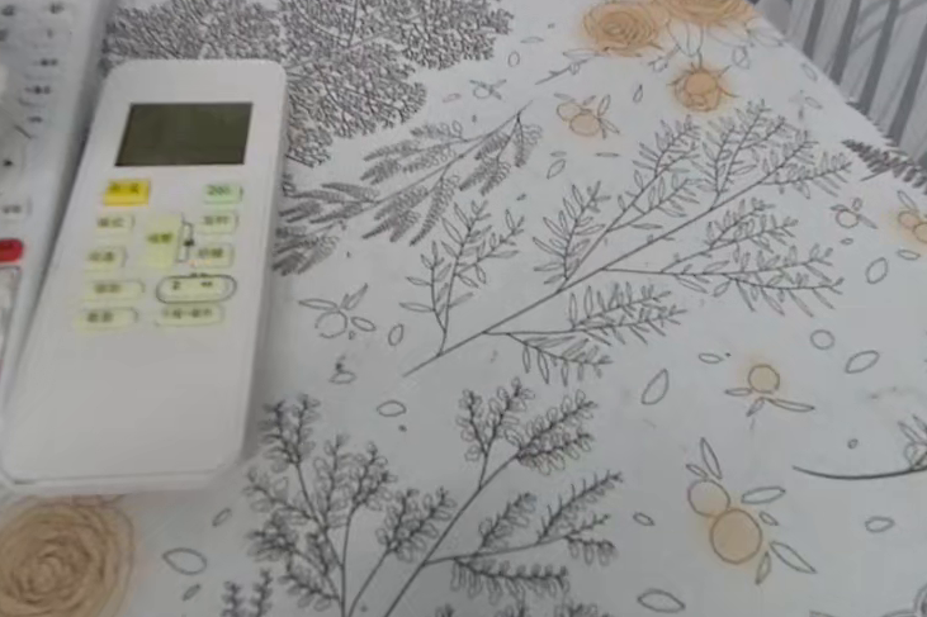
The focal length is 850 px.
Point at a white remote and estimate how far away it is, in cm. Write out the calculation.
Pixel: (133, 398)
Edges: (54, 261), (265, 288)
Span in pixels = √((265 - 54)² + (288 - 261)²) = 213 px
Physical span ≈ 5.4 cm
Distance from the camera = focal length · physical span / span in pixels = 850 · 5.4 / 213 = 21.5 cm
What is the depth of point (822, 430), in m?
0.221
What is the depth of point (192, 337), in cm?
20.7
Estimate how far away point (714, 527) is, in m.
0.204
